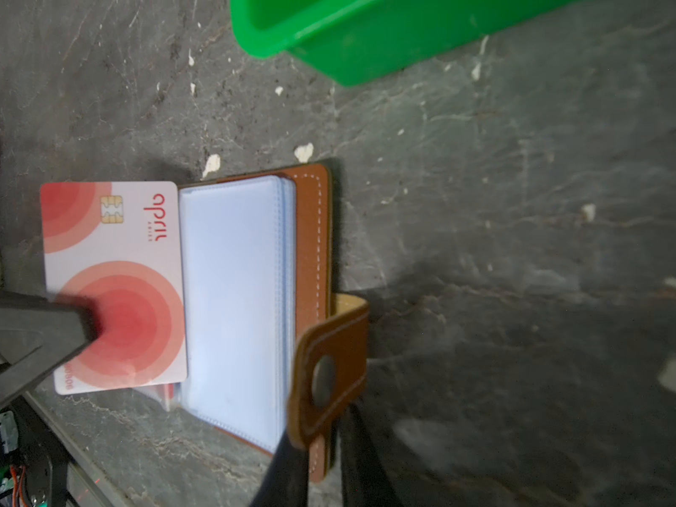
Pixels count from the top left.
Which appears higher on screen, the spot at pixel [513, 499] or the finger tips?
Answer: The finger tips.
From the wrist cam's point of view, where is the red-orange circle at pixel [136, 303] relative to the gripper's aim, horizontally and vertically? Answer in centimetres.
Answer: 8.3 left, 1.2 up
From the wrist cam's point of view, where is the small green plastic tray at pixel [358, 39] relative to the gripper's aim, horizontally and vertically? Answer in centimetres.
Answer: 0.9 right, 10.0 up
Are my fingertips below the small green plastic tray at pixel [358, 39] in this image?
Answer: Yes.
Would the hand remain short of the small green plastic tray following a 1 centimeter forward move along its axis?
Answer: Yes.
